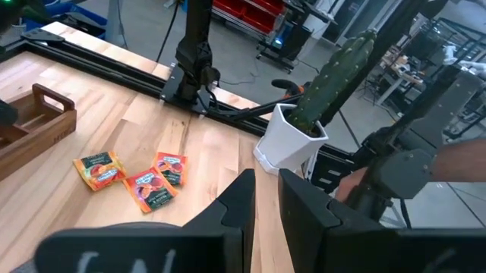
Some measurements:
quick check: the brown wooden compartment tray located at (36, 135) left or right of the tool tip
left
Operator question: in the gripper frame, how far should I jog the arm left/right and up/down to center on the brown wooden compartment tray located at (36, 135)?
left by 32.3 cm, down by 6.4 cm
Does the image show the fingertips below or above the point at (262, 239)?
above
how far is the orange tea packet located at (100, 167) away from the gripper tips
roughly 40.4 cm
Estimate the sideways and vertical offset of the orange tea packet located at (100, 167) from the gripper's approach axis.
left by 25.9 cm, down by 13.5 cm
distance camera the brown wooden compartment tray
roughly 36.3 cm
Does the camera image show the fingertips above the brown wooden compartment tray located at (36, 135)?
no
